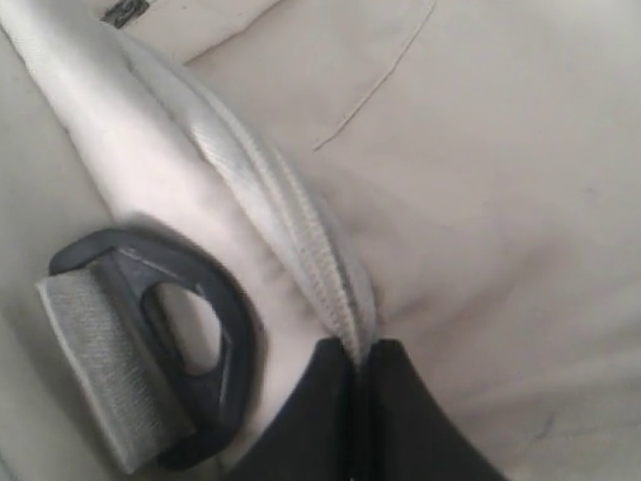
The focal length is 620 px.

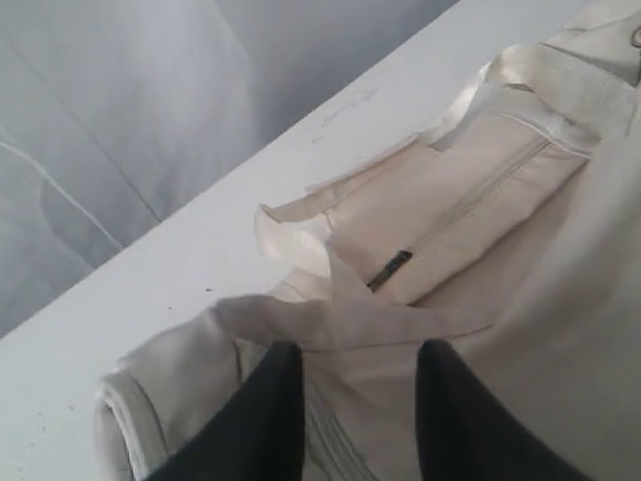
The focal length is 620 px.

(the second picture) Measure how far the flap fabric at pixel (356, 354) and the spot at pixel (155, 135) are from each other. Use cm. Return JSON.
{"result_cm": 39.3}
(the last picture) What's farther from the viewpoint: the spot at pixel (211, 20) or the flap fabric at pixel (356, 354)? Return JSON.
{"result": "spot at pixel (211, 20)"}
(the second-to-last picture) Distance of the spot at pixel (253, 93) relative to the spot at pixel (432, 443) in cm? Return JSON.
{"result_cm": 22.7}
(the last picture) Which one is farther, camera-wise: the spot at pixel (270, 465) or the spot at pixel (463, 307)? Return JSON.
{"result": "spot at pixel (463, 307)"}
